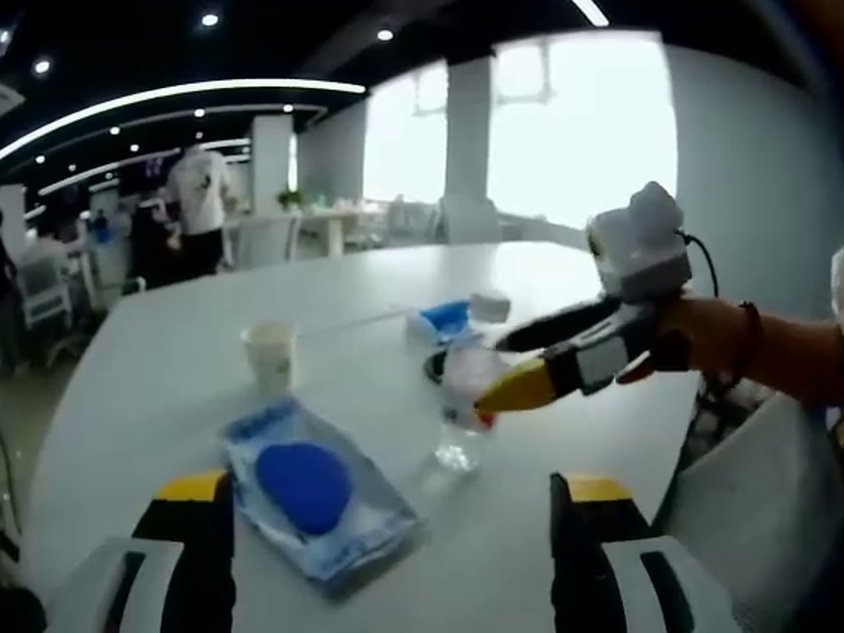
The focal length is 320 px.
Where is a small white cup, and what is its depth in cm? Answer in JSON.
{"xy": [272, 366], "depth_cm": 36.2}
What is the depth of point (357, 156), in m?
4.168
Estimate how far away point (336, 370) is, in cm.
44.5
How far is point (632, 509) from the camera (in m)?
0.065
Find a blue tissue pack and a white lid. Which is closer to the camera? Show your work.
Blue tissue pack: at (311, 493), depth ≈ 24.7 cm
White lid: at (490, 306), depth ≈ 22.0 cm
Compare the depths: 22.0 < 24.7
Closer to the camera: white lid
